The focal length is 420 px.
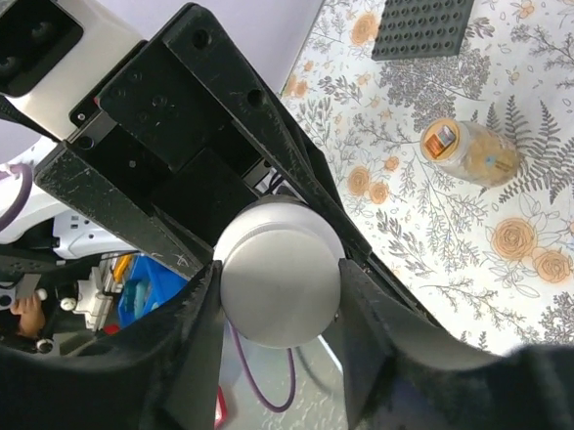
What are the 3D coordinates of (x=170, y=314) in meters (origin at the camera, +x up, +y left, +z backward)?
(-0.022, 0.026, -0.093)

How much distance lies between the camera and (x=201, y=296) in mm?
107

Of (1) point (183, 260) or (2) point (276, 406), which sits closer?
(1) point (183, 260)

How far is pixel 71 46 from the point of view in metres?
0.171

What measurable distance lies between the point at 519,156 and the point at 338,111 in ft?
0.913

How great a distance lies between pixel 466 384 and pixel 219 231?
19.1cm

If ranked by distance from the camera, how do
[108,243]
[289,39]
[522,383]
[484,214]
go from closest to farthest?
1. [522,383]
2. [484,214]
3. [108,243]
4. [289,39]

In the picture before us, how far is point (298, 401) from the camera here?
59.2cm

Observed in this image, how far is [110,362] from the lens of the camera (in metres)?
0.061

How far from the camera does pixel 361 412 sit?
109mm

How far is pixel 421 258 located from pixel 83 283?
1.289 metres

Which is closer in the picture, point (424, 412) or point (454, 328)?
point (424, 412)

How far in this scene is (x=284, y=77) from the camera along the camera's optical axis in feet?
2.449

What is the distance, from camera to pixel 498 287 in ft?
1.304

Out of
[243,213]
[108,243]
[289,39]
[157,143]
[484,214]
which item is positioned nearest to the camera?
[243,213]

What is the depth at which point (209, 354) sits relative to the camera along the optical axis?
0.380ft

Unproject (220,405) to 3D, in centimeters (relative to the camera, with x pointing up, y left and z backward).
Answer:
(-33.1, 11.6, -73.1)

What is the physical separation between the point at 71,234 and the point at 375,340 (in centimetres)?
47.6

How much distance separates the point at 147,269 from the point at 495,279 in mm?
776

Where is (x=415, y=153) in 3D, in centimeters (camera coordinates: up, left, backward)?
(7.1, -15.0, -49.5)

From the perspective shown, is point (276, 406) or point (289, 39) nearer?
point (276, 406)

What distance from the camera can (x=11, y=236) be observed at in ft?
1.423

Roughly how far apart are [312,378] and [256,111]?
0.480 metres
